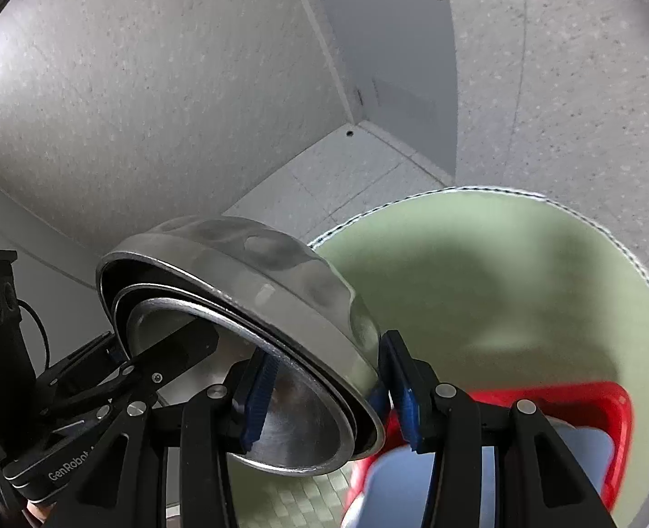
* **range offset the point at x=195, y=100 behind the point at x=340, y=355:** 100 cm
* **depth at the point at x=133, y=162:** 112 cm
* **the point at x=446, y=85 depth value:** 81 cm
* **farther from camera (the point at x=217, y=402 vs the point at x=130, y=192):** The point at x=130, y=192
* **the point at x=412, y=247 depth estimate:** 27 cm
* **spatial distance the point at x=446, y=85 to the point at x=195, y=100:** 110 cm
